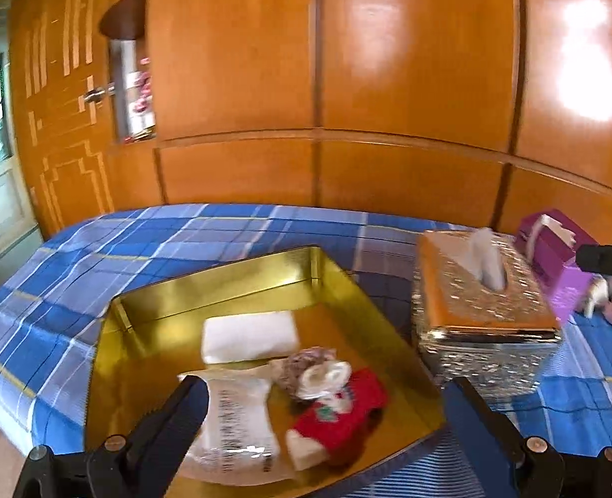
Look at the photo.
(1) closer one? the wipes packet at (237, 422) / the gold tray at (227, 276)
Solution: The wipes packet
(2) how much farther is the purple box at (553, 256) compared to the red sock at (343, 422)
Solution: About 5.3 cm
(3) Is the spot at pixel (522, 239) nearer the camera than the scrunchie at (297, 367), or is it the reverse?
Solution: The scrunchie at (297, 367)
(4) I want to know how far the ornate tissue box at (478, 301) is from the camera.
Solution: About 21.1 cm
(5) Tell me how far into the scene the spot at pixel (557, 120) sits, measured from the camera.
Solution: About 42.2 cm
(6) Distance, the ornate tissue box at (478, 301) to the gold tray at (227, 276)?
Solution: About 28.1 cm
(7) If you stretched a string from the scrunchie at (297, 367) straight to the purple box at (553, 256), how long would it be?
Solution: About 28.3 cm
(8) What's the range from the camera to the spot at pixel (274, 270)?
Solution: About 39.0 cm
